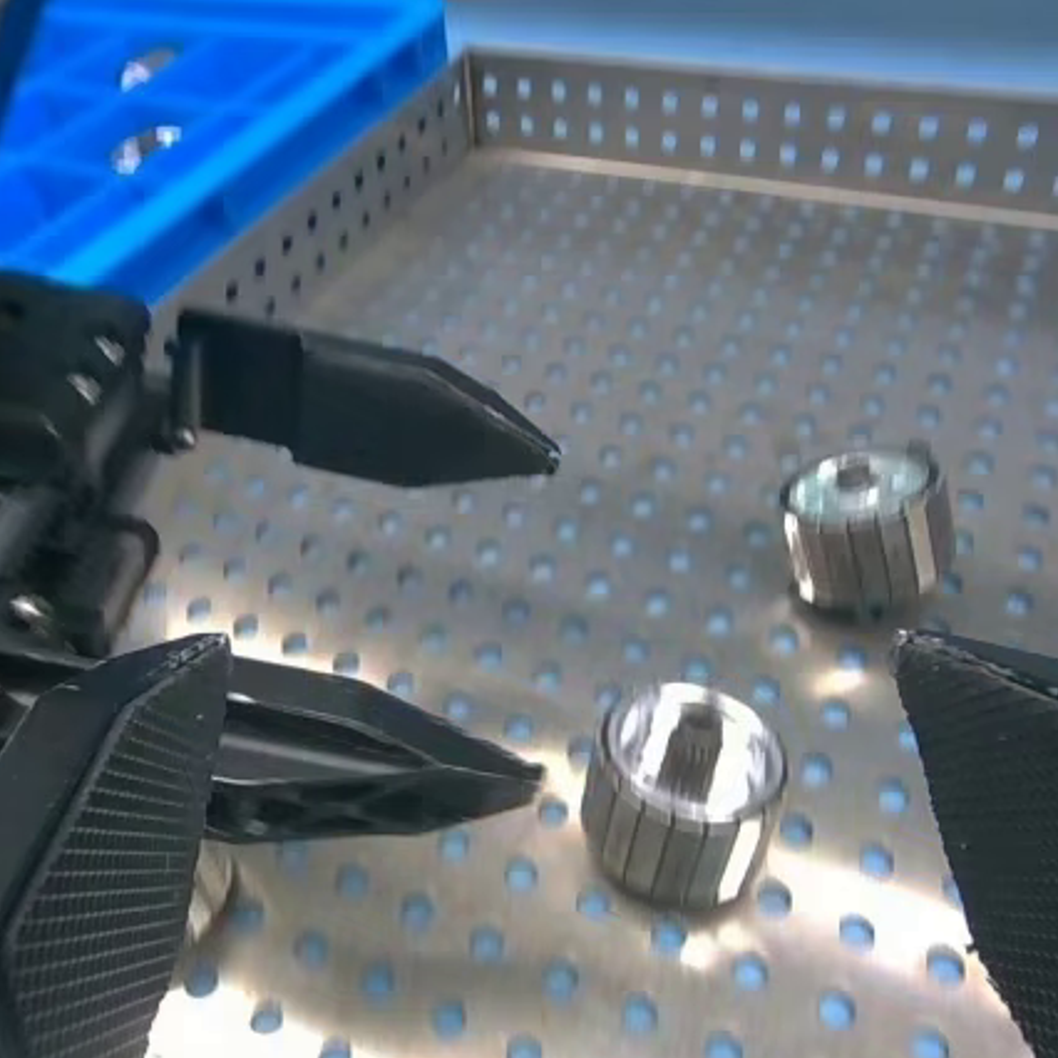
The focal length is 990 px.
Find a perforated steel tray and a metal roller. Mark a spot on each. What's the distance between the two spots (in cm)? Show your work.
Perforated steel tray: pixel (728, 306), depth ≈ 35.4 cm
Metal roller: pixel (686, 776), depth ≈ 18.5 cm
Gap in the image plane ≈ 14.3 cm
Depth gap = 35.4 − 18.5 = 16.9 cm
Distance = √(gap in the image plane² + depth gap²) = √(14.3² + 16.9²) = 22.1 cm
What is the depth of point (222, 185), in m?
0.330
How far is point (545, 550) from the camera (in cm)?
27.6
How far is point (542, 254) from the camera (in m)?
0.396
